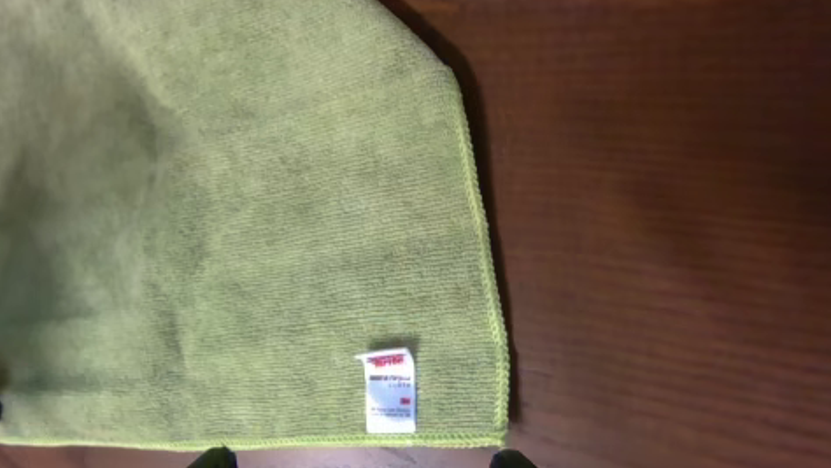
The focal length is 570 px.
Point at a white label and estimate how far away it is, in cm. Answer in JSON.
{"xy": [390, 365], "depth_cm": 23.1}
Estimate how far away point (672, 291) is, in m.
0.193
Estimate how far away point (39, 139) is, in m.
0.305
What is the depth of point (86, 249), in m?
0.292
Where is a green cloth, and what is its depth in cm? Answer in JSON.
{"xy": [214, 216], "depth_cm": 26.2}
